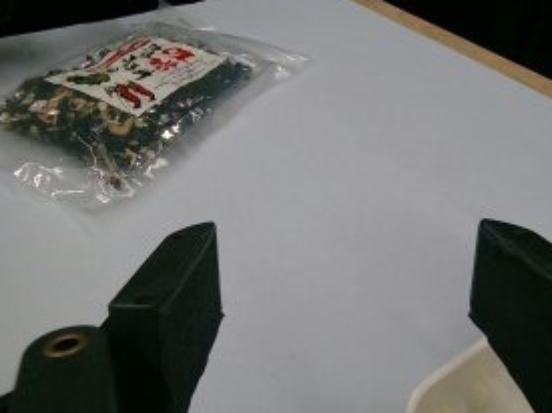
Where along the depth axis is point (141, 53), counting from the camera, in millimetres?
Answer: 424 millimetres
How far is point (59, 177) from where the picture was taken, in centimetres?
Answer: 31.9 centimetres
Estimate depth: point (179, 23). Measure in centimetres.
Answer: 51.1 centimetres
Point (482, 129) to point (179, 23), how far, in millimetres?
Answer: 352 millimetres
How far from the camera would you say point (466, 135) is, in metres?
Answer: 0.358 metres
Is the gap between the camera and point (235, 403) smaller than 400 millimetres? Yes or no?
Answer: yes
